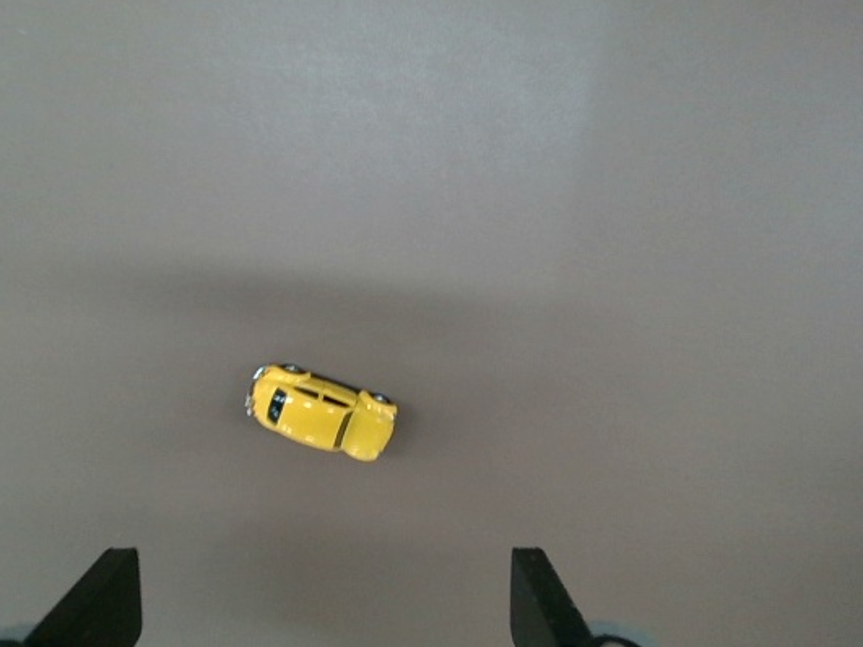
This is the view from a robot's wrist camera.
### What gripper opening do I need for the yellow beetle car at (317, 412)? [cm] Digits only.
4.8

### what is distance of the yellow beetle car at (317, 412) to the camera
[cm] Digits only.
44.2

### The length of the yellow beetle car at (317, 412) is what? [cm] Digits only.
10.7

